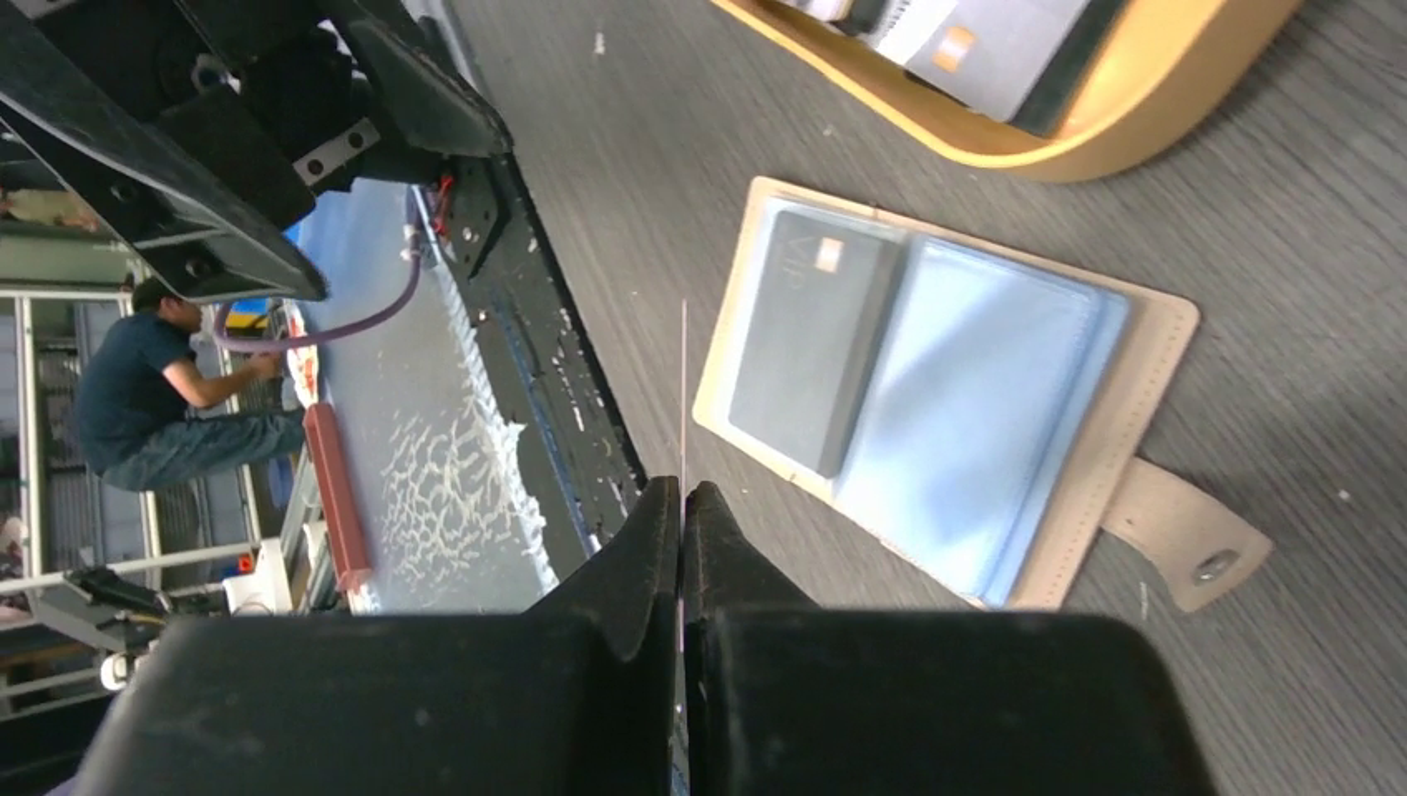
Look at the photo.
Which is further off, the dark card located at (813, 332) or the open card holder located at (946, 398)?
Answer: The dark card
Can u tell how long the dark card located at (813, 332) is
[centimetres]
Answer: About 8.6 centimetres
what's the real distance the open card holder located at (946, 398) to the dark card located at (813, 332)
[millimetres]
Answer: About 55 millimetres
